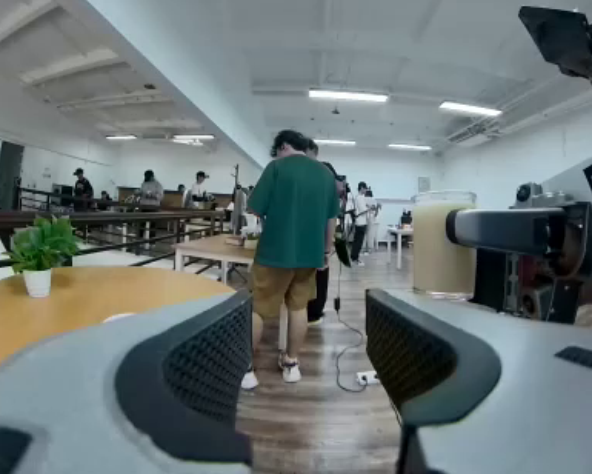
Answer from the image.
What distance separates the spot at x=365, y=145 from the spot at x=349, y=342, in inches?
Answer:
191.3in.
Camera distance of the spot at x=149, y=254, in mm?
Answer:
3829mm.
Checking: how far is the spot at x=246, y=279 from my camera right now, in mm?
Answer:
3652mm.
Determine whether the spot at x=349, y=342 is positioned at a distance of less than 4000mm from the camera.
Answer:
Yes.
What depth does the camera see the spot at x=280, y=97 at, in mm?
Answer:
4144mm.
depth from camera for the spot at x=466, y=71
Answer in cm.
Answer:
277.8cm.
